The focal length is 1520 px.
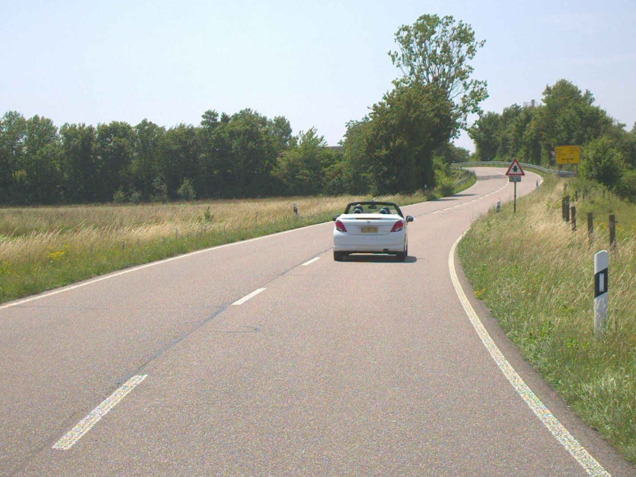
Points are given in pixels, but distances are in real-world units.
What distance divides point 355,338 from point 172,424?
6.35 meters

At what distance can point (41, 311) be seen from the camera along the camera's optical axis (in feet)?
65.7

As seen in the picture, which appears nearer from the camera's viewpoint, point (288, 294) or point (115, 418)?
point (115, 418)

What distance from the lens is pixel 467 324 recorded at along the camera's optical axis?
1825 centimetres

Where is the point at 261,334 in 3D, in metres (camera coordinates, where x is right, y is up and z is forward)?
(-0.62, -1.05, 16.71)

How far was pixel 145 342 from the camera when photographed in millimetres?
16014

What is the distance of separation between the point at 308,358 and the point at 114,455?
5478mm

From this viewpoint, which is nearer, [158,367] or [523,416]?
[523,416]

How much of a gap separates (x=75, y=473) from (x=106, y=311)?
12.0 metres

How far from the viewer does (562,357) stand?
44.7 feet

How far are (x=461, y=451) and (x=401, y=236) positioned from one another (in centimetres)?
2467

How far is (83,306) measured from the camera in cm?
2108

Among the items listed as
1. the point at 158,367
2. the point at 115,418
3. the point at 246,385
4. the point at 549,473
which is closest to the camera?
the point at 549,473

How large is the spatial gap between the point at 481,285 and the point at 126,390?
14563 mm

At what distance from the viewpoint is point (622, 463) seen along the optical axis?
9070 millimetres

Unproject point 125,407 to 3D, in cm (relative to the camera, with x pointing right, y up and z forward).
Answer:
(-141, -123, 1115)

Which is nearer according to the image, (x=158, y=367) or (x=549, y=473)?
(x=549, y=473)

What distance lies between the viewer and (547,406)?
1137 centimetres

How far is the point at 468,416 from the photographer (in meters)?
10.8

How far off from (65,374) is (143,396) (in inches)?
64.9

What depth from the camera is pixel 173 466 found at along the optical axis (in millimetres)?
8769

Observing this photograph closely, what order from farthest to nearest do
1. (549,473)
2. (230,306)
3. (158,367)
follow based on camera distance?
(230,306) > (158,367) > (549,473)

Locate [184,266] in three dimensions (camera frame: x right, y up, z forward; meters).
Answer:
(-2.77, -0.59, 31.41)
